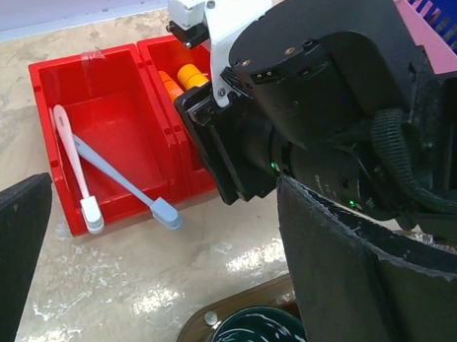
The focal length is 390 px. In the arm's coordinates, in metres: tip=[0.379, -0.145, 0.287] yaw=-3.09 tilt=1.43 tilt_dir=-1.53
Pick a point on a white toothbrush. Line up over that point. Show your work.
White toothbrush: pixel (91, 211)
Spot straight below the gripper: (150, 302)
Offset right in the picture ≈ -0.057 m
Offset up in the picture ≈ 0.065 m
Picture right, in the arm's axes = (cos(yaw), sin(yaw)) = (cos(-3.09), sin(-3.09)) = (-0.999, -0.052)
Picture up, in the arm's axes = (-sin(yaw), cos(yaw)) = (0.052, -0.999)
Move = offset right * picture right + offset up * picture up = -0.057 * (-0.999, -0.052) + 0.065 * (0.052, -0.999) = (0.060, -0.062) m
Goal = tip + move = (0.379, -0.145) + (0.060, -0.062) = (0.439, -0.207) m
Length of the move = sqrt(0.060^2 + (-0.062)^2) = 0.086 m
Lined up already (within 0.02 m)? 0.086 >= 0.02, so no
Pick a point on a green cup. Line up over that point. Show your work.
Green cup: pixel (260, 331)
Spot straight below the gripper: (150, 302)
Offset right in the picture ≈ 0.087 m
Offset up in the picture ≈ -0.032 m
Picture right, in the arm's axes = (cos(yaw), sin(yaw)) = (cos(-3.09), sin(-3.09)) = (-0.999, -0.052)
Picture up, in the arm's axes = (-sin(yaw), cos(yaw)) = (0.052, -0.999)
Move = offset right * picture right + offset up * picture up = 0.087 * (-0.999, -0.052) + (-0.032) * (0.052, -0.999) = (-0.089, 0.027) m
Goal = tip + move = (0.379, -0.145) + (-0.089, 0.027) = (0.290, -0.118) m
Length of the move = sqrt((-0.089)^2 + 0.027^2) = 0.093 m
Lined up already (within 0.02 m)? 0.093 >= 0.02, so no
